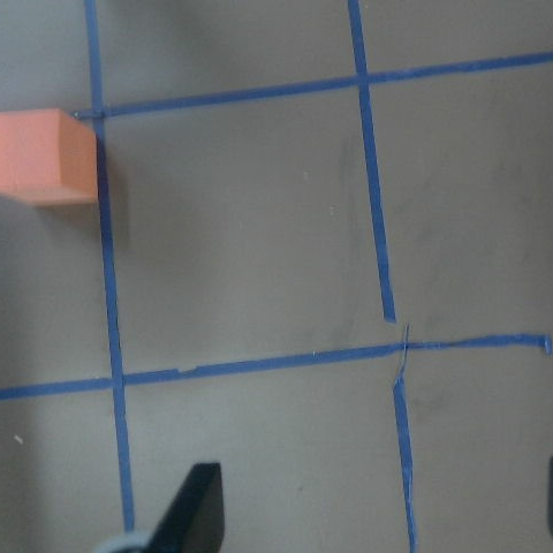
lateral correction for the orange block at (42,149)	left
